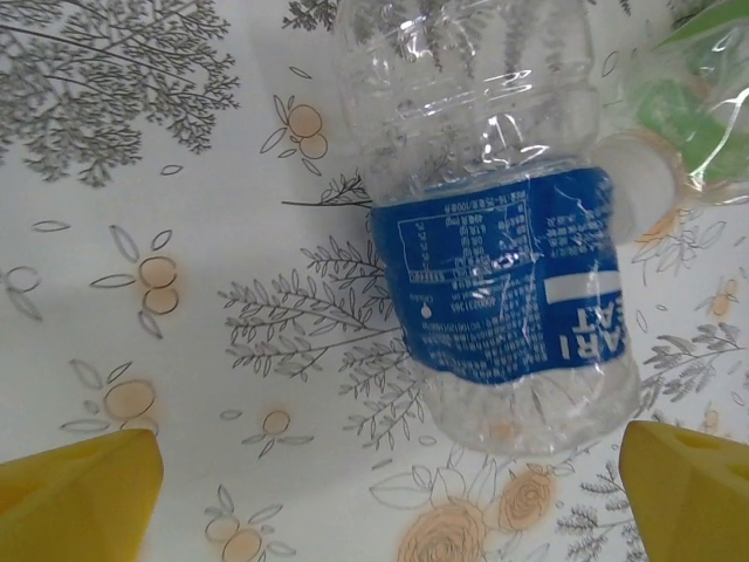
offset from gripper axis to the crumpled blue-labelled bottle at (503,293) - Right: 1.1 inches, up: 0.9 inches.
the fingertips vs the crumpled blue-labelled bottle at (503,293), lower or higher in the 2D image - Lower.
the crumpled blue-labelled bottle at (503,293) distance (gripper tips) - 1.7 inches.
